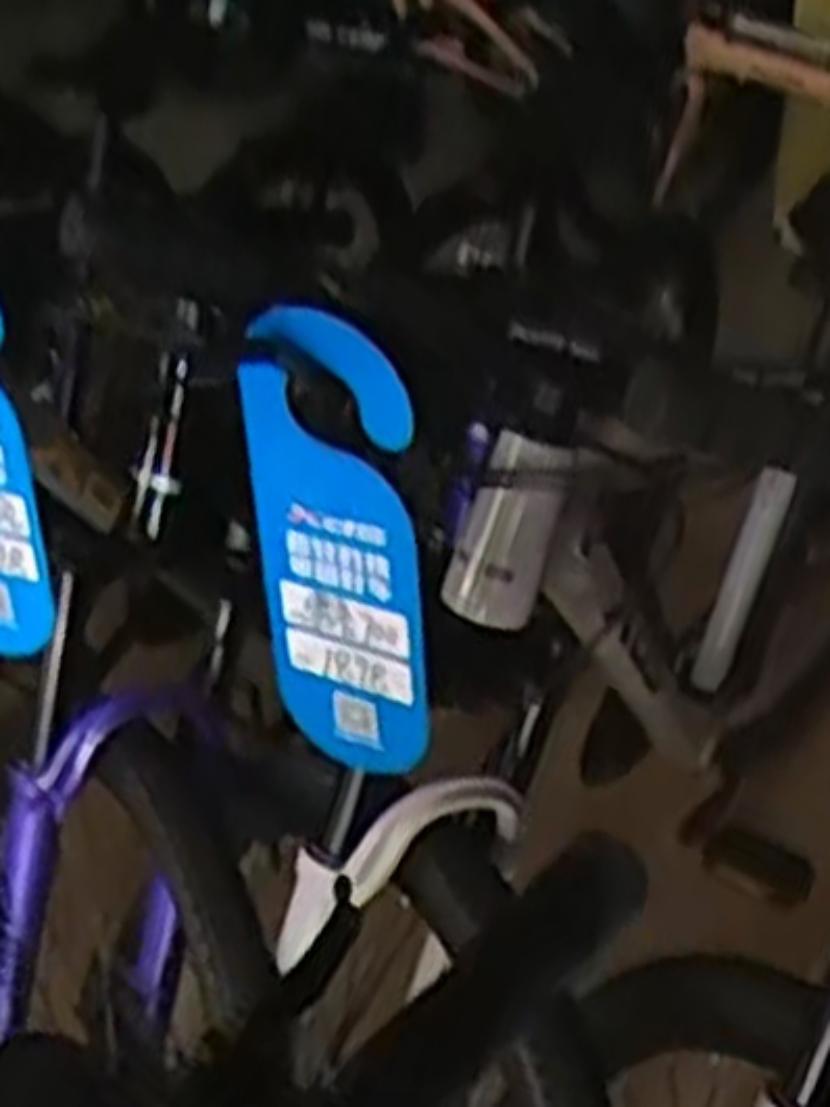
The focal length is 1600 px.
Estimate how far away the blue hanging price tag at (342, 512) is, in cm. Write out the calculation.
Edges: (313, 308), (372, 774)
Actual size ≈ 24.0 cm
Size in pixels = √((372 − 313)² + (774 − 308)²) = 470 px
Depth = focal length × actual size / size in pixels = 1600 × 24.0 / 470 = 81.7 cm
